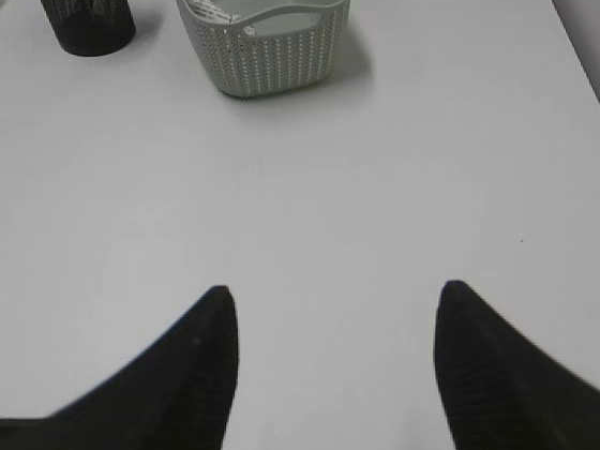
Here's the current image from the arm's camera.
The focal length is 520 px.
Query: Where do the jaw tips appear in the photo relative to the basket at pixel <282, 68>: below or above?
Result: below
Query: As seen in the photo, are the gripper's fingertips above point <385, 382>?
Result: yes
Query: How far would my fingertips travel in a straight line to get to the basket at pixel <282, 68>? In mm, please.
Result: approximately 386 millimeters
